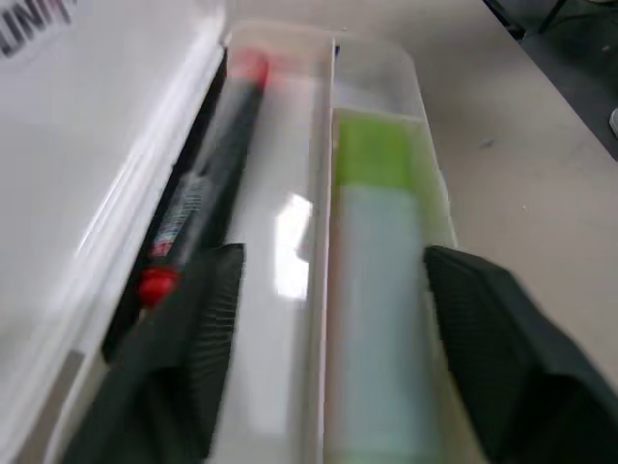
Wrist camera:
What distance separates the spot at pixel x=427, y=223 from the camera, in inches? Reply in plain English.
The spot at pixel x=427, y=223 sits 5.0 inches from the camera.

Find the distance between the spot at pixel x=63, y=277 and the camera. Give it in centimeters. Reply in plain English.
The range from the camera to the spot at pixel x=63, y=277 is 9.5 centimeters.

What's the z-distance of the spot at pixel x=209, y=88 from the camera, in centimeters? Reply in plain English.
Relative to the camera, the spot at pixel x=209, y=88 sits at a depth of 15.6 centimeters.

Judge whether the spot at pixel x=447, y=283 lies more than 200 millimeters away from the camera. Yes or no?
No

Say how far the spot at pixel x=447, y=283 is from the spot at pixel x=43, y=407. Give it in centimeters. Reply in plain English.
The segment joining the spot at pixel x=447, y=283 and the spot at pixel x=43, y=407 has a length of 9.5 centimeters.

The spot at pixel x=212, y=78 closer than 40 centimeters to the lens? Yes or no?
Yes

